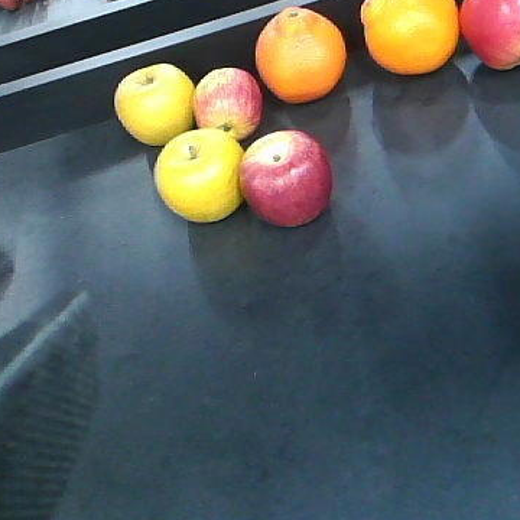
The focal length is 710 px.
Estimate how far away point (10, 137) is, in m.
0.782
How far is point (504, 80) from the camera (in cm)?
68.7
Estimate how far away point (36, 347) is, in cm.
11.7
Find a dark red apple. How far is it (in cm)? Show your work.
Pixel: (285, 172)
Edges: (286, 130), (286, 226)
Size in pixels = 226 − 130 = 96 px
Actual size ≈ 8.0 cm
Distance = focal length × actual size / size in pixels = 710 × 8.0 / 96 = 59.2 cm
